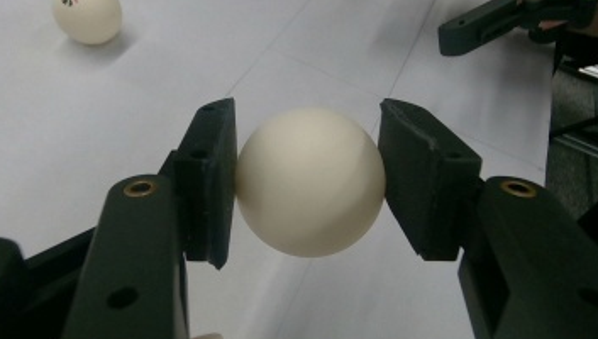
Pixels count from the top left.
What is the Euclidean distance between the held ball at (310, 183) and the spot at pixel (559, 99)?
1.601 m

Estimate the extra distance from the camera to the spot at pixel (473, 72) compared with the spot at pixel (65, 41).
0.050 m

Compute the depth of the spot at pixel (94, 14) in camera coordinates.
0.213 m

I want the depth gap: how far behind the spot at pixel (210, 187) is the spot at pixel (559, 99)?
1.280 m

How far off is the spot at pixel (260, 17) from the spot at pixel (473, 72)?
0.170 m

